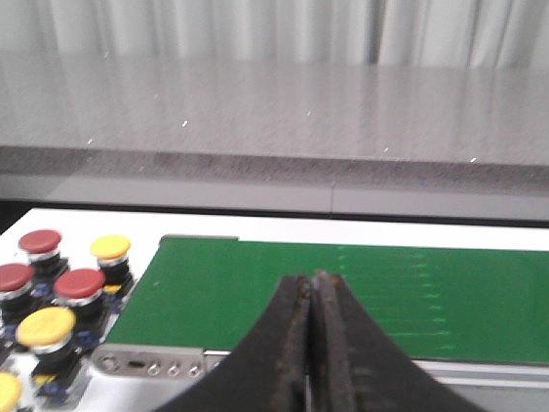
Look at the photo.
For my lab report, what is the width of the yellow cap at (48, 325)? Use centimetres.
Around 4 cm.

closer one? the yellow button at (9, 385) / the red button at (13, 276)
The yellow button.

depth from camera for the yellow cap at (48, 325)
Use centimetres.
Around 36 cm.

